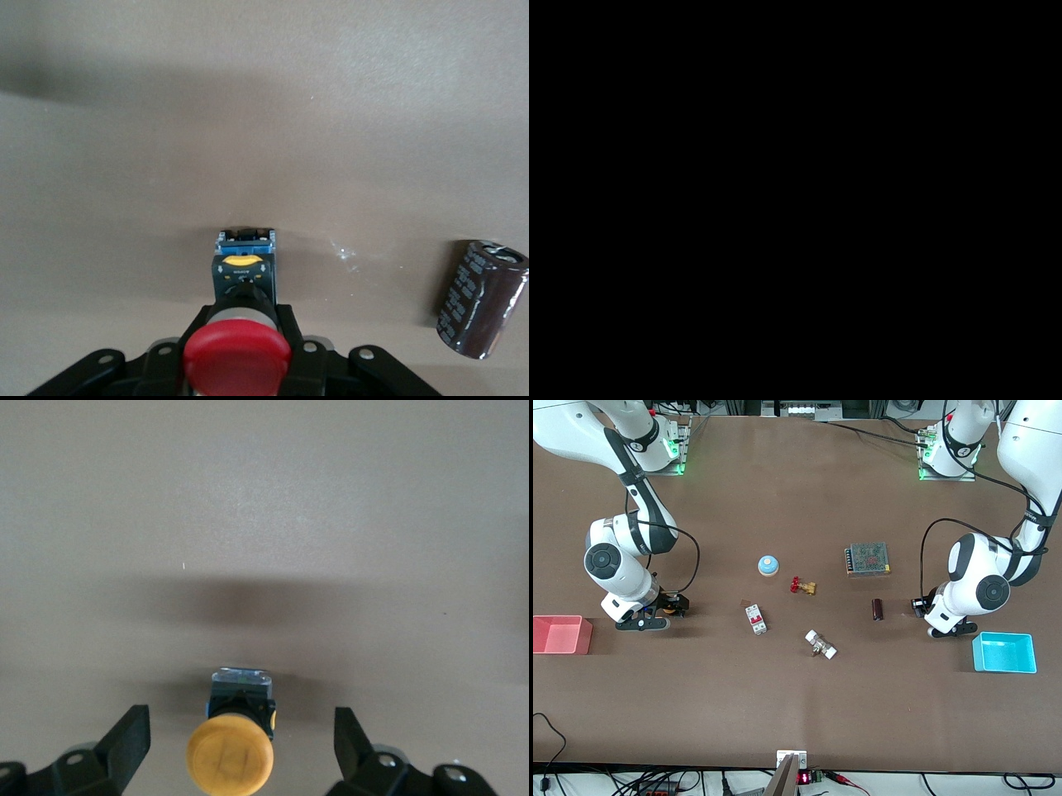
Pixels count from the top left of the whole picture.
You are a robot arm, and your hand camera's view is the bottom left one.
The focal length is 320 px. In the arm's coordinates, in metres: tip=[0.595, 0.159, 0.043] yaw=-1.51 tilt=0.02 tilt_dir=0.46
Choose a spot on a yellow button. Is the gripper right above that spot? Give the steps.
Yellow button: pixel (230, 755)
Spot straight below the gripper: (245, 715)
Offset right in the picture: about -0.004 m
Offset up in the picture: about -0.003 m
Picture right, in the arm's axes = (cos(yaw), sin(yaw)) = (cos(-1.51), sin(-1.51)) = (0.061, -0.998)
Picture up, in the arm's axes = (-sin(yaw), cos(yaw)) = (0.998, 0.061)
Move = offset right * picture right + offset up * picture up = -0.004 * (0.061, -0.998) + (-0.003) * (0.998, 0.061) = (-0.003, 0.004) m
New position = tip + move = (0.595, 0.159) + (-0.003, 0.004) = (0.592, 0.163) m
Length of the move = sqrt((-0.003)^2 + 0.004^2) = 0.005 m
Lined up (within 0.02 m)? 0.005 < 0.02, so yes
